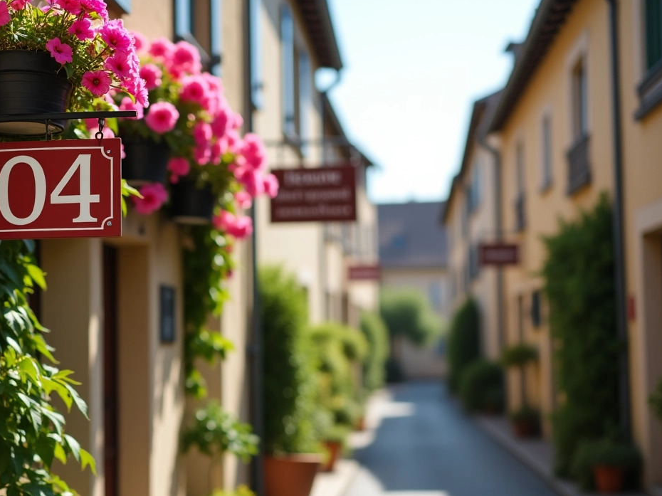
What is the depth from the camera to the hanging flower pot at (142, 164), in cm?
602.0
